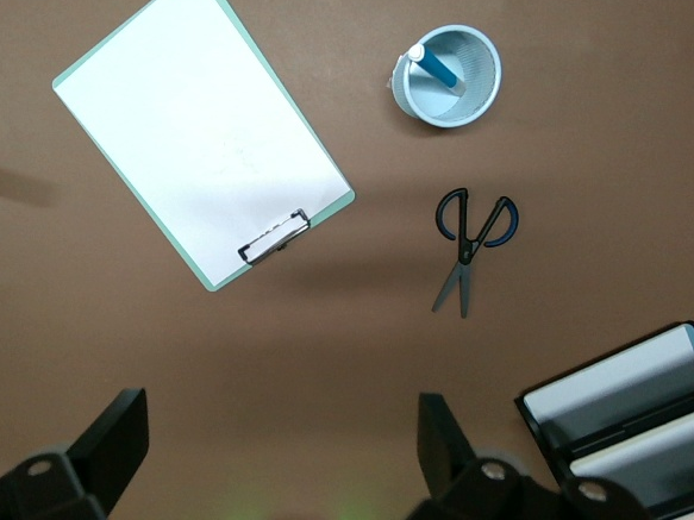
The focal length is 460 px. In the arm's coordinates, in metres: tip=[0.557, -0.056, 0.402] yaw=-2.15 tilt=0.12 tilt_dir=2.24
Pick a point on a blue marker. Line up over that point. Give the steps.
Blue marker: pixel (429, 62)
Going straight down, the gripper lands at: (317, 211)
Offset right in the image ≈ 0.111 m
Offset up in the image ≈ 0.159 m
Image right, in the arm's axes = (cos(yaw), sin(yaw)) = (cos(-2.15), sin(-2.15)) = (-0.547, -0.837)
Image up, in the arm's axes = (-sin(yaw), cos(yaw)) = (0.837, -0.547)
Move = offset right × image right + offset up × image up = 0.111 × (-0.547, -0.837) + 0.159 × (0.837, -0.547) = (0.072, -0.180) m
Goal = tip + move = (0.557, -0.056) + (0.072, -0.180) = (0.629, -0.236) m
Distance to move = √(0.072² + (-0.180)²) = 0.194 m
Lined up before the move (within 0.02 m)? 0.194 ≥ 0.02, so no
